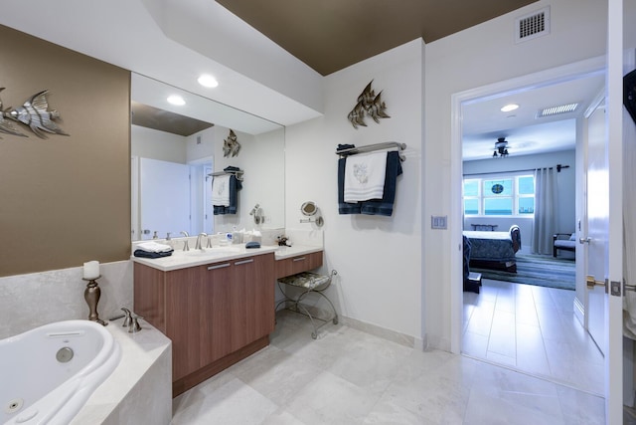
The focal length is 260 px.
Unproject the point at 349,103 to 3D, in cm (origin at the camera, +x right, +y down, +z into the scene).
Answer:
(32, -110, 261)

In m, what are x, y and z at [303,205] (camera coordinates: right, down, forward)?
(-0.16, -0.08, 2.95)

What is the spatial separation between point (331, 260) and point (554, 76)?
2.29 m

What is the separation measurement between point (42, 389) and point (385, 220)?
2.44m

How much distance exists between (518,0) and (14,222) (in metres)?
3.44

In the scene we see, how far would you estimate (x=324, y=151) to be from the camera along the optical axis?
110 inches

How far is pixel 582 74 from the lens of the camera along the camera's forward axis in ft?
5.49

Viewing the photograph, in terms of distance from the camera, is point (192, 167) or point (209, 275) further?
point (192, 167)

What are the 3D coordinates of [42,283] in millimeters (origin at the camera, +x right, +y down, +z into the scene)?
(-1641, 420, 1545)

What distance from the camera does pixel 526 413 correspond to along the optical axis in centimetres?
153

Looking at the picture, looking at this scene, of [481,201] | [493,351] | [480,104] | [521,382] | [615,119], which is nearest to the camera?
[615,119]

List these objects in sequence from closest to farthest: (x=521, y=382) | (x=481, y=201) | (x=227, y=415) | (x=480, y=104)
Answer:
(x=227, y=415)
(x=521, y=382)
(x=480, y=104)
(x=481, y=201)

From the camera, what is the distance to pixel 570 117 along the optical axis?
3.62m

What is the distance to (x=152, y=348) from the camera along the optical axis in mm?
1433

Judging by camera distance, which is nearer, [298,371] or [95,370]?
[95,370]

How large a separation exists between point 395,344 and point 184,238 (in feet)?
6.89

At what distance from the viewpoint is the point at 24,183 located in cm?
150

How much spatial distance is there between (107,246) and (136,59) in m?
1.29

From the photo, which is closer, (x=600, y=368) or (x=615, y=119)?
(x=615, y=119)

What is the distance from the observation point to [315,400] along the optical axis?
1645 millimetres

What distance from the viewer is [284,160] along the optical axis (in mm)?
3121

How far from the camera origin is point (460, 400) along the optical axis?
163 cm

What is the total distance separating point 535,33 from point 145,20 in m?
2.50
